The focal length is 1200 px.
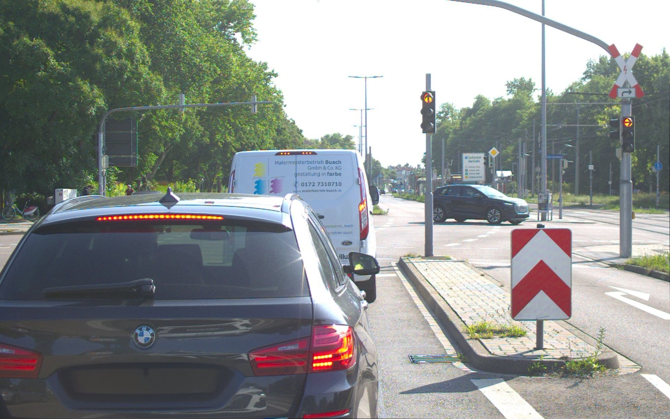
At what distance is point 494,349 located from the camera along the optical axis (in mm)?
10284

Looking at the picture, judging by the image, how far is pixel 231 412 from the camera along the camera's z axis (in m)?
4.46

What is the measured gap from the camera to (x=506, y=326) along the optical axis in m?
11.7

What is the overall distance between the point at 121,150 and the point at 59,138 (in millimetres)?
6138

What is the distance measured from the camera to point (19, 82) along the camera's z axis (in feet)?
183

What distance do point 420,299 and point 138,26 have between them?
4712cm

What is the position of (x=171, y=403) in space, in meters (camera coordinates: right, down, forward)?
(-0.61, 0.74, 4.51)

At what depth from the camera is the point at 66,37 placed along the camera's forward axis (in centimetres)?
5768

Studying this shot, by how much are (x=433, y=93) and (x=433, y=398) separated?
14.8 m

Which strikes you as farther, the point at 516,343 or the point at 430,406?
the point at 516,343

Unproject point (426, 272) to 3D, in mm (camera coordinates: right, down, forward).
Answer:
(1499, 1073, 19111)

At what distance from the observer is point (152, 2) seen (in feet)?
218

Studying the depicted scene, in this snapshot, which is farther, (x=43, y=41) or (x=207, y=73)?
(x=207, y=73)

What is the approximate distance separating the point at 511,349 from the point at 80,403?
632cm

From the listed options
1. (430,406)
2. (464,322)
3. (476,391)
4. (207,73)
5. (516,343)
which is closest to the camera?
(430,406)

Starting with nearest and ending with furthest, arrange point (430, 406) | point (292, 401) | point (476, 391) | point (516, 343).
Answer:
point (292, 401) → point (430, 406) → point (476, 391) → point (516, 343)

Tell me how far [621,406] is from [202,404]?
4.48 m

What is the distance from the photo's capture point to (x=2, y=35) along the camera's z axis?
5575 cm

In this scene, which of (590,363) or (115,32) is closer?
(590,363)

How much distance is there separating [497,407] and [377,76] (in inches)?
2777

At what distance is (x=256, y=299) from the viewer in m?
4.58

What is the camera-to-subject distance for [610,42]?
26.8 metres

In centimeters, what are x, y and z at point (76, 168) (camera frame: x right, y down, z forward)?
(-1307, -185, 6104)
